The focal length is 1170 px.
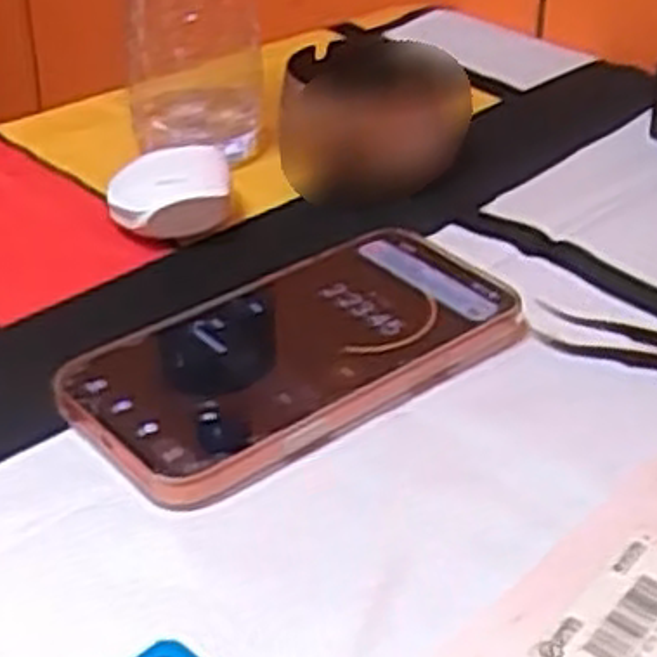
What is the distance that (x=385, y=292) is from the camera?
18.06 inches

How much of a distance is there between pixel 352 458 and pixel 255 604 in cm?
7.1

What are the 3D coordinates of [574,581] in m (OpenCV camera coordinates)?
(0.069, 0.071, 0.331)

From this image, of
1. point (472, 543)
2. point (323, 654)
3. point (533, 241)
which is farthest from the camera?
point (533, 241)

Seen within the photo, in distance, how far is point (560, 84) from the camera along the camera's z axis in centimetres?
68.4

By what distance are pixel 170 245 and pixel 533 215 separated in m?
0.170

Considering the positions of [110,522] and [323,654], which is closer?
[323,654]

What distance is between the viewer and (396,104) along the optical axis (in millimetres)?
563

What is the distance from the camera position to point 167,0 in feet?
1.704

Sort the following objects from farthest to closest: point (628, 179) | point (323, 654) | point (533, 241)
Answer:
1. point (628, 179)
2. point (533, 241)
3. point (323, 654)

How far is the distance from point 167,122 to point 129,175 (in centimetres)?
7.1

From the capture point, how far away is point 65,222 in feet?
1.773

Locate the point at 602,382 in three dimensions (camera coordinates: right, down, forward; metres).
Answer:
(0.102, 0.020, 0.434)

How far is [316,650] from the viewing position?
32.4cm

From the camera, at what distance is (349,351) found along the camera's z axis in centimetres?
42.6

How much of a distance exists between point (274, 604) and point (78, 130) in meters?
0.342

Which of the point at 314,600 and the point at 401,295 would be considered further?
the point at 401,295

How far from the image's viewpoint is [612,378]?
1.427ft

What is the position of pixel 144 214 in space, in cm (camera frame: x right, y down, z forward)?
(-7.7, -4.8, 49.9)

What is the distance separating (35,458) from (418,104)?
26.3 centimetres

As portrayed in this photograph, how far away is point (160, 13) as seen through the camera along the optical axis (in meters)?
0.527

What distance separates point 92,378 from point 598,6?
0.524 m

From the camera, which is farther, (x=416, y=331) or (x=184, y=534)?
(x=416, y=331)
